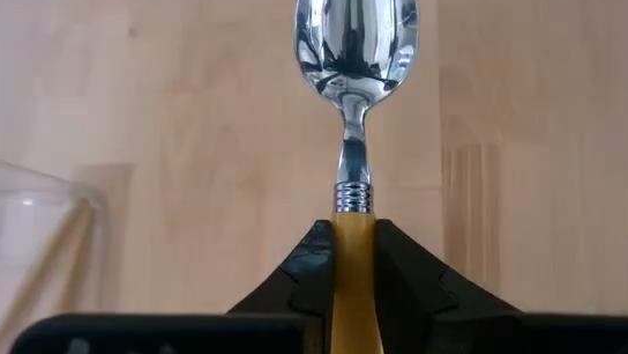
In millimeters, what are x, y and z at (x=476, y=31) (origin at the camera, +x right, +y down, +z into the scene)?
(80, -72, 186)

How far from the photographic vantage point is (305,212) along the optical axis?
0.194 m

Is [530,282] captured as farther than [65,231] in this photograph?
No

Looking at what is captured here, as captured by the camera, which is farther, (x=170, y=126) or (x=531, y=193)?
(x=170, y=126)

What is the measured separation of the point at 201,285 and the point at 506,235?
15.6 cm

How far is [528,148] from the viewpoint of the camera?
16.9 cm

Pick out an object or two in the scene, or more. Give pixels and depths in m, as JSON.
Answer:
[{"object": "orange-handled spoon", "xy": [352, 36], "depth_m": 0.113}]

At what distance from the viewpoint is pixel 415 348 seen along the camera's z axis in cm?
6.8

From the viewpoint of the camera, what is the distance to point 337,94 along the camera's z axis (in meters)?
0.113

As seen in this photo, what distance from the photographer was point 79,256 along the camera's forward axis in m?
0.231

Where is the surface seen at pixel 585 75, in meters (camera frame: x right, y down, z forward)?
(0.122, -0.045, 0.168)

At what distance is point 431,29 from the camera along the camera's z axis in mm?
192

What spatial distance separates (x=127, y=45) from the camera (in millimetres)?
251

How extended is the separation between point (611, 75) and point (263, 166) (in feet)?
0.554

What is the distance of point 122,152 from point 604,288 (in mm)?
262

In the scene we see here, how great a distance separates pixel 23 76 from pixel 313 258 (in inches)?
12.07

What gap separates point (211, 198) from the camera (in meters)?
0.211

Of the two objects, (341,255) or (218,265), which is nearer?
(341,255)
